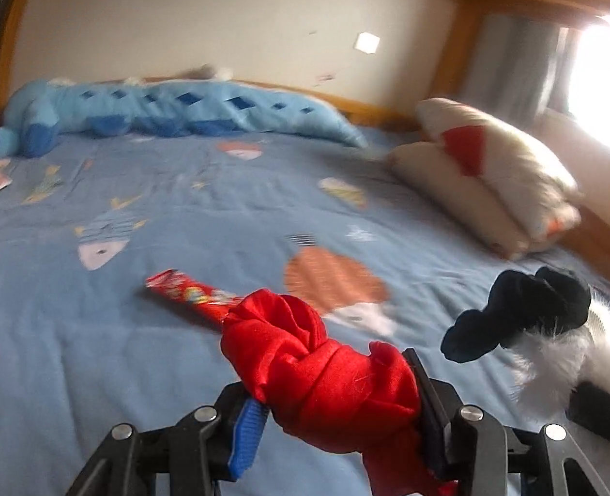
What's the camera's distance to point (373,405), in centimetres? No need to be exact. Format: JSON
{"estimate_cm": 8}
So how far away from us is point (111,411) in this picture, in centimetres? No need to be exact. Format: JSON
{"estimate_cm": 17}
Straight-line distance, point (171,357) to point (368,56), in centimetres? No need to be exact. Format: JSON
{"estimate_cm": 140}
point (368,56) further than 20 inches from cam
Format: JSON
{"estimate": true}
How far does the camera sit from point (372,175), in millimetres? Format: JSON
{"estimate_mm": 892}
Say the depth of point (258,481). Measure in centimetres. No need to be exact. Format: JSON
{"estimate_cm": 16}
